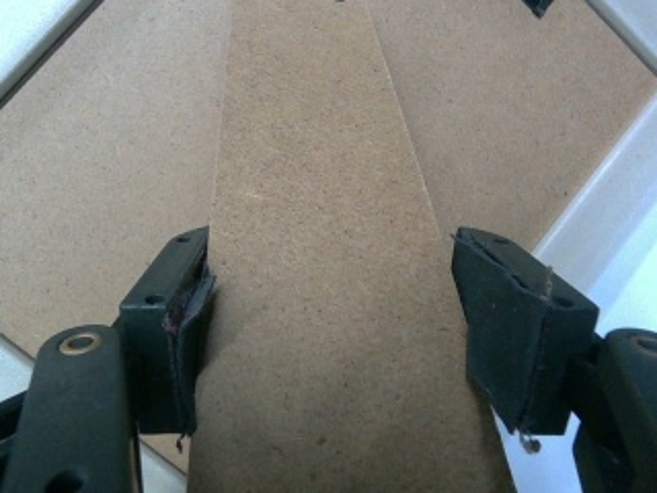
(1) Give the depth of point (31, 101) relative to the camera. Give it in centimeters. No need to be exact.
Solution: Roughly 16 cm
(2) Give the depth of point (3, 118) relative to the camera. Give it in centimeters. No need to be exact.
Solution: Roughly 15 cm
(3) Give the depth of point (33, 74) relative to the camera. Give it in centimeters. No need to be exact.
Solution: Roughly 16 cm
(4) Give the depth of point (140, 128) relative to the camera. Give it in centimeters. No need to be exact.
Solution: Roughly 16 cm
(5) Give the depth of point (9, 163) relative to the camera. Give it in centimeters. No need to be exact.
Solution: Roughly 15 cm
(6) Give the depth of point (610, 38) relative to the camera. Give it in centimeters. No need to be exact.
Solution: Roughly 20 cm
